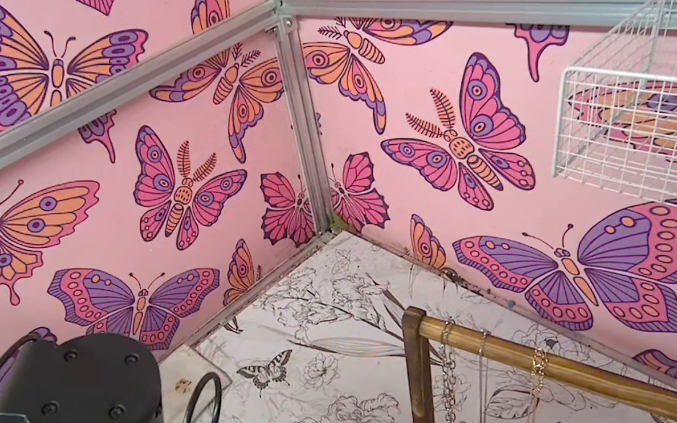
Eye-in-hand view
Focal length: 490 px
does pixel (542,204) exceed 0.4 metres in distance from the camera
yes
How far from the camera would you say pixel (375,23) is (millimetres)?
724 millimetres
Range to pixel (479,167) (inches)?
28.0 inches
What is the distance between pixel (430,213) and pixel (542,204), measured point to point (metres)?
0.190 metres
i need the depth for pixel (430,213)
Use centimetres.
82.0 centimetres
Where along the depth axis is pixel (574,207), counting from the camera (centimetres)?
64.1 centimetres
